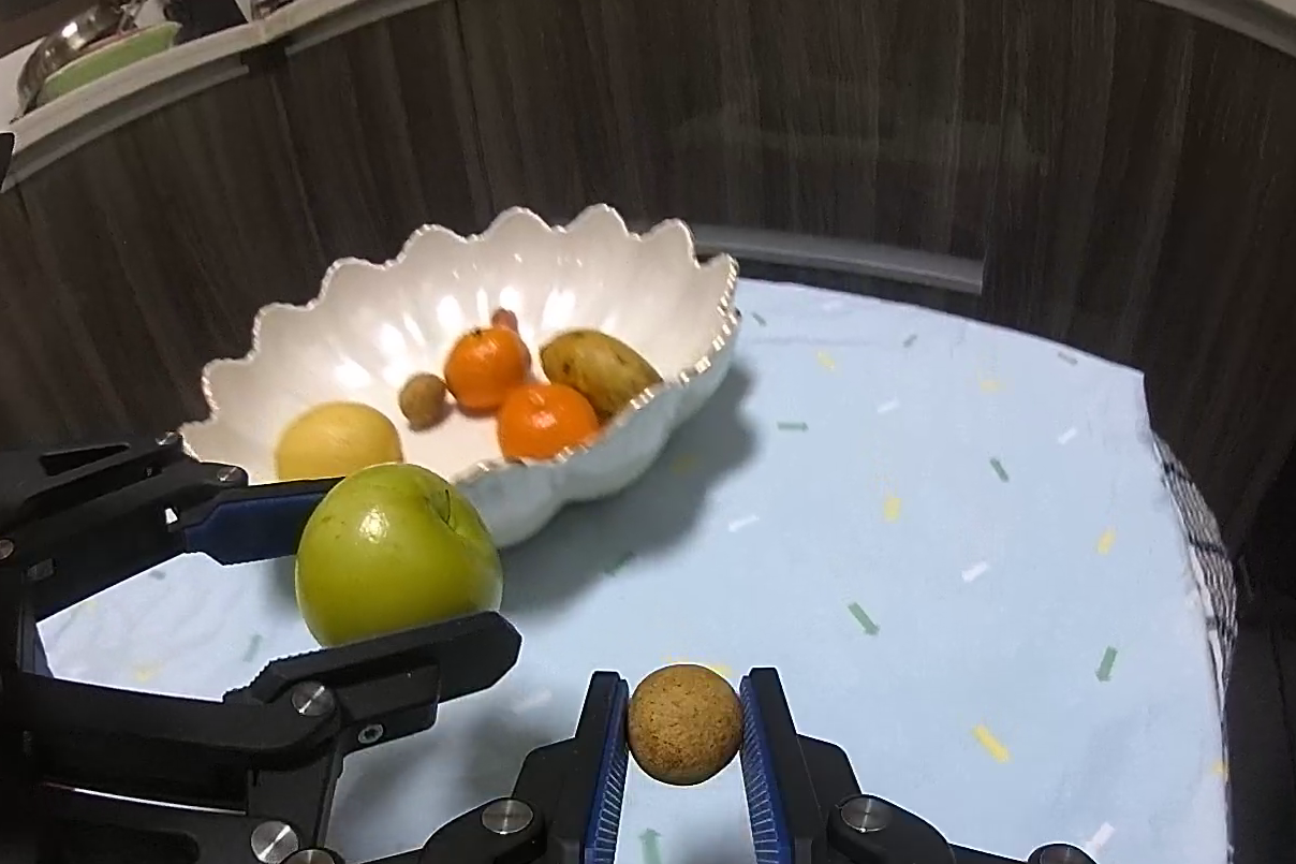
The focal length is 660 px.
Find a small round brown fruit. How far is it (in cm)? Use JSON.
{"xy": [686, 714], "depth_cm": 10.7}
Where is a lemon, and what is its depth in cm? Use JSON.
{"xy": [335, 438], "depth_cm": 24.7}
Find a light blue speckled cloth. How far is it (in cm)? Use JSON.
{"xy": [913, 510], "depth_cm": 26.9}
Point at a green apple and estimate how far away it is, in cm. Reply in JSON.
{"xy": [394, 548], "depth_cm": 11.9}
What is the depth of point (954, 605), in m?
0.23
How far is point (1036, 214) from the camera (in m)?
0.52
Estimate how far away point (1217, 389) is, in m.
0.53
